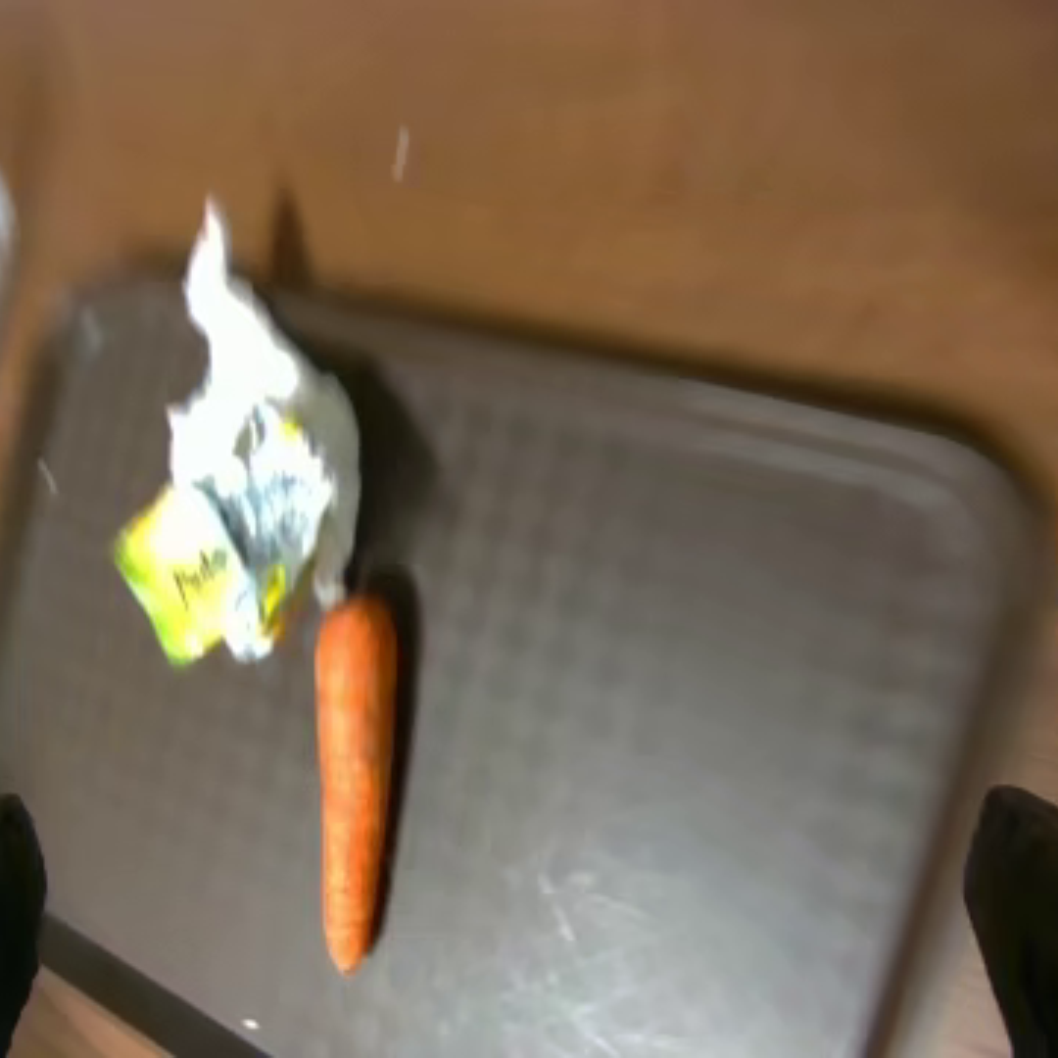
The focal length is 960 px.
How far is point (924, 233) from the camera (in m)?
0.286
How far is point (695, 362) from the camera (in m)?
0.314
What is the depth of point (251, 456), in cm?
34.7
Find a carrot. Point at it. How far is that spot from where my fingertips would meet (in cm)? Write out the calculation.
Where the fingertips would meet: at (480, 875), depth ≈ 9.5 cm
Carrot: at (357, 650), depth ≈ 33.0 cm
Ahead = object depth − fingertip depth = 33.0 − 9.5 = 23.5 cm
Right of the fingertips ≈ -4.3 cm
Down from the fingertips ≈ 0.9 cm
Distance = √(ahead² + right² + down²) = √(23.5² + (-4.3)² + 0.9²) = 23.9 cm
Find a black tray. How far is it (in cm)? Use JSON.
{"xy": [703, 571], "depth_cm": 30.7}
